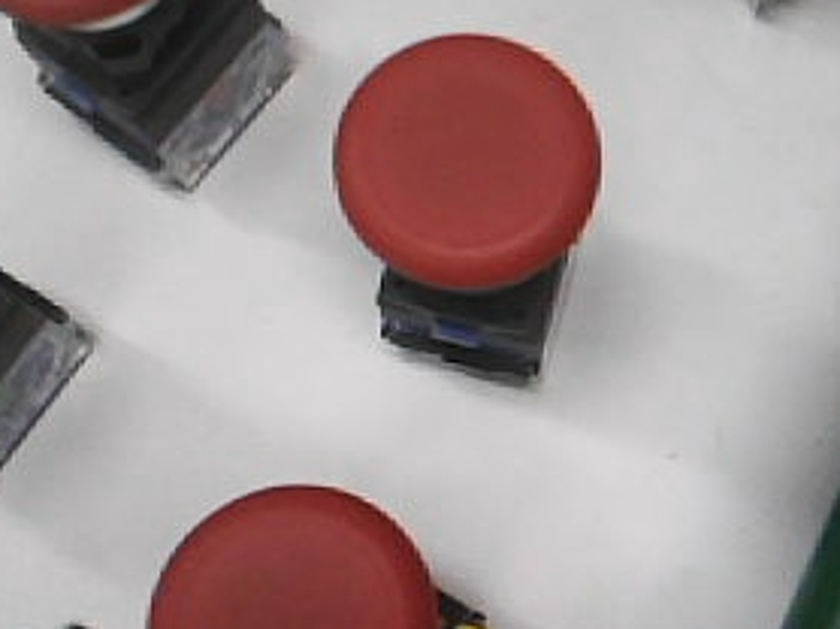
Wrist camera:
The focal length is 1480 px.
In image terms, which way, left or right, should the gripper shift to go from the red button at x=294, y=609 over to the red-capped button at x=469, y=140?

right

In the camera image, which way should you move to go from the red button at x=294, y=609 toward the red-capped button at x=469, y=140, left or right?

right

